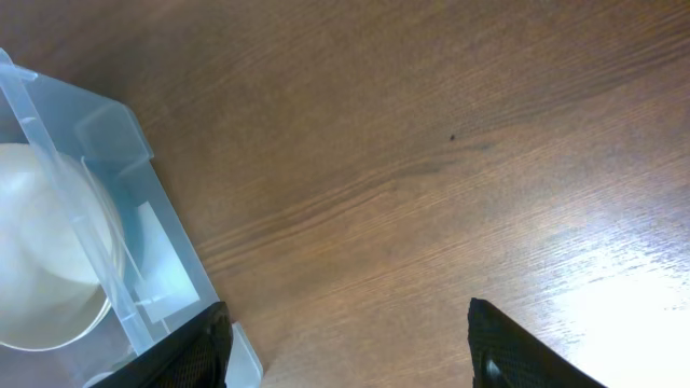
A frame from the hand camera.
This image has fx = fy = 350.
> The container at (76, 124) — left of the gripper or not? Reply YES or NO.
YES
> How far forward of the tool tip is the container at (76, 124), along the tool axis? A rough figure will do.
0.22m
